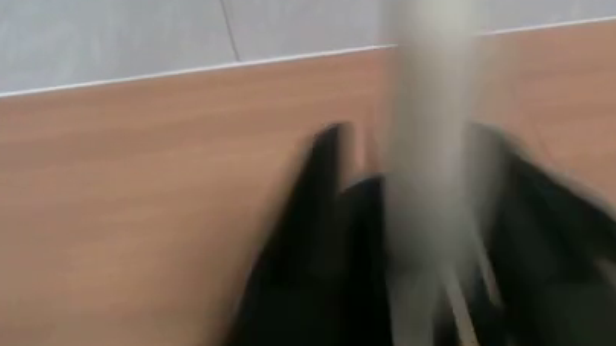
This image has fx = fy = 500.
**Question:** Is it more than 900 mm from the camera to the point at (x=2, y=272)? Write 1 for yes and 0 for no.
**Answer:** 0

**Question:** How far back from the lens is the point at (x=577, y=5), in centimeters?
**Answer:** Around 60.5 cm.

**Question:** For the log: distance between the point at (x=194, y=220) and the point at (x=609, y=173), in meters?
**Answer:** Around 0.380 m.

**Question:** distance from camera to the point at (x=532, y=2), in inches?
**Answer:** Around 23.5 in.

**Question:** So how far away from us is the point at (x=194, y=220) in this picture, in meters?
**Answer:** Around 0.450 m.

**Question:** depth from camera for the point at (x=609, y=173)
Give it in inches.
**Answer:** Around 16.8 in.

